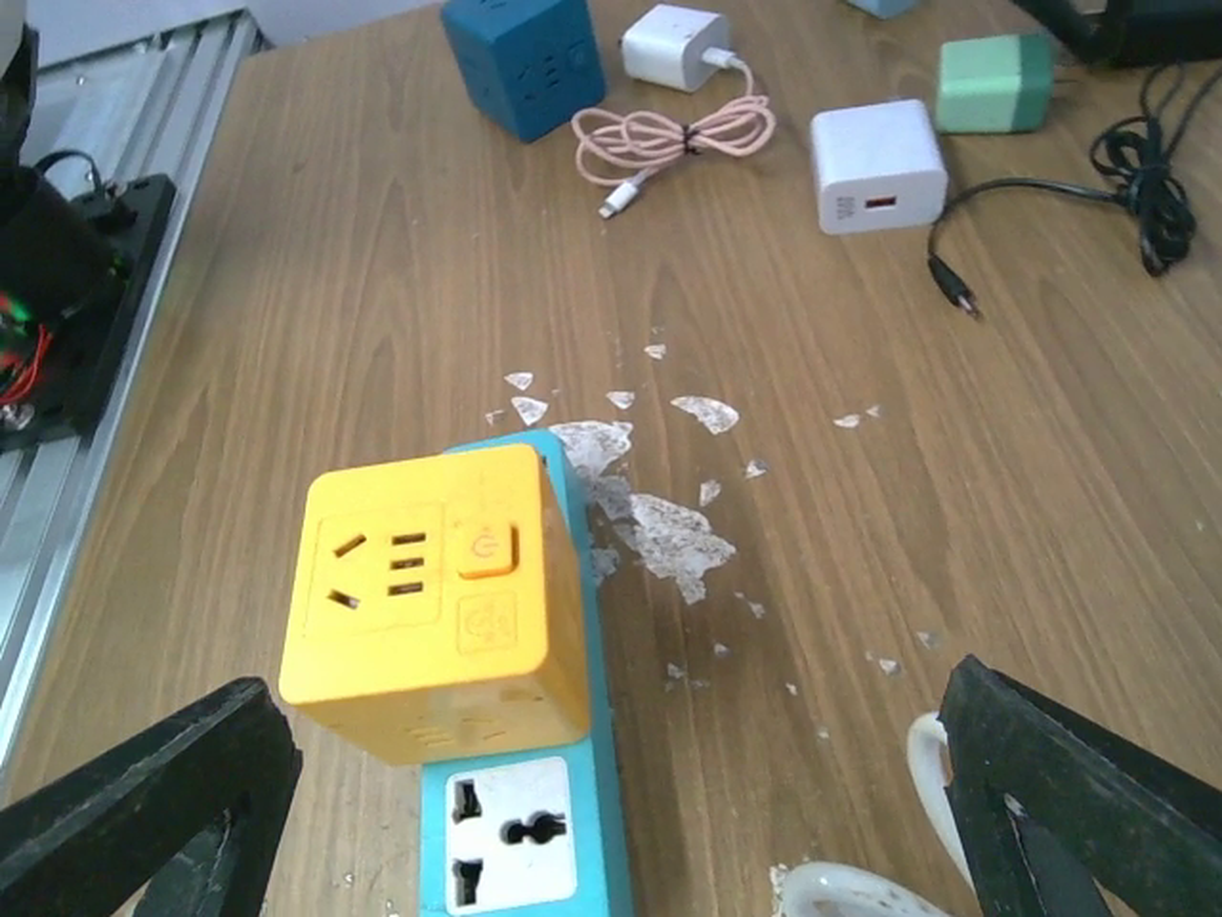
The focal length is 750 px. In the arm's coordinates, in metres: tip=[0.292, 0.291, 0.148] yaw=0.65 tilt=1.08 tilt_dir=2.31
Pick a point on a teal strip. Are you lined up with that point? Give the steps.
Teal strip: pixel (598, 767)
Going straight down, the gripper lands at: (703, 858)
Offset right in the picture ≈ -0.025 m
Offset up in the picture ≈ 0.020 m
Picture right, in the arm's axes = (cos(yaw), sin(yaw)) = (cos(0.65), sin(0.65)) = (0.796, 0.605)
Picture up, in the arm's axes = (-sin(yaw), cos(yaw)) = (-0.605, 0.796)
Move = offset right × picture right + offset up × picture up = -0.025 × (0.796, 0.605) + 0.020 × (-0.605, 0.796) = (-0.032, 0.001) m
New position = tip + move = (0.292, 0.291) + (-0.032, 0.001) = (0.260, 0.292) m
Distance to move = √((-0.032)² + 0.001²) = 0.032 m
Lined up (within 0.02 m)? 0.032 ≥ 0.02, so no
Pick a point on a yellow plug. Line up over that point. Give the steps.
Yellow plug: pixel (434, 602)
Going straight down, the gripper lands at: (703, 858)
Offset right in the picture ≈ -0.048 m
Offset up in the picture ≈ 0.041 m
Picture right, in the arm's axes = (cos(yaw), sin(yaw)) = (cos(0.65), sin(0.65)) = (0.796, 0.605)
Picture up, in the arm's axes = (-sin(yaw), cos(yaw)) = (-0.605, 0.796)
Move = offset right × picture right + offset up × picture up = -0.048 × (0.796, 0.605) + 0.041 × (-0.605, 0.796) = (-0.063, 0.004) m
New position = tip + move = (0.292, 0.291) + (-0.063, 0.004) = (0.229, 0.295) m
Distance to move = √((-0.063)² + 0.004²) = 0.063 m
Lined up already (within 0.02 m)? 0.063 ≥ 0.02, so no
